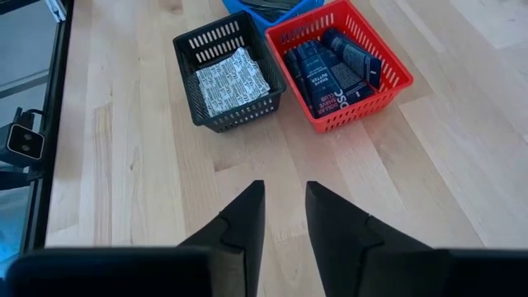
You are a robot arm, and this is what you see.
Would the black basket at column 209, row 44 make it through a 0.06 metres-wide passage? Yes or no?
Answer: no
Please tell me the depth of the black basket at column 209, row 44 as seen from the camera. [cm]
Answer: The depth is 38.4 centimetres.
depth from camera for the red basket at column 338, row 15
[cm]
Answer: Roughly 34.3 centimetres.
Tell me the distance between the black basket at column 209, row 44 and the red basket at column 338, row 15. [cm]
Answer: ~18.0 centimetres
